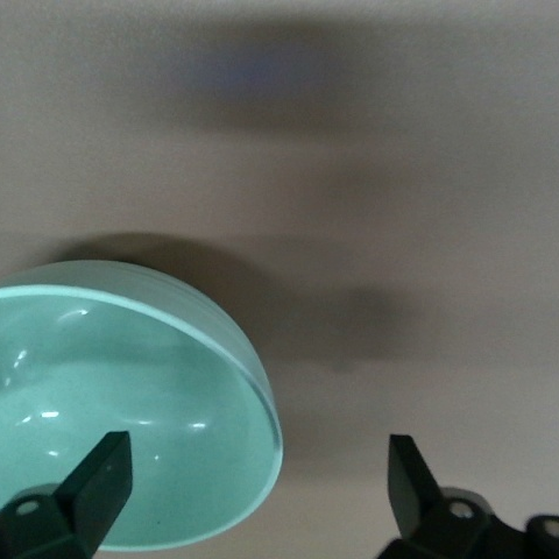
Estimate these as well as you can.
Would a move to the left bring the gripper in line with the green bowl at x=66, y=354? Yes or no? Yes.
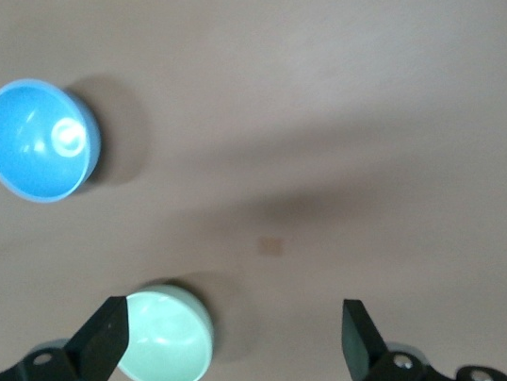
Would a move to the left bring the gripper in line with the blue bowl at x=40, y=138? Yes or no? Yes.
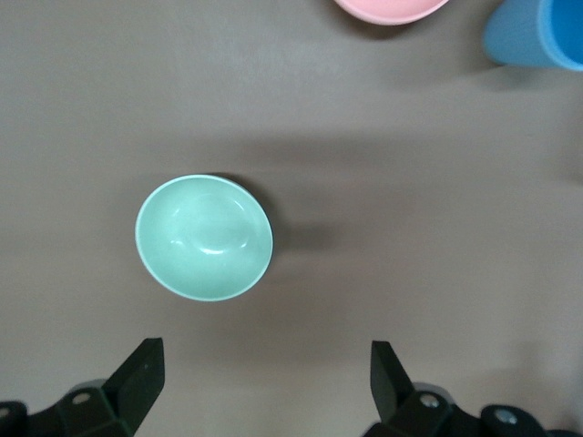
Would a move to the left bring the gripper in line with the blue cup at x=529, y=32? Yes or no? No.
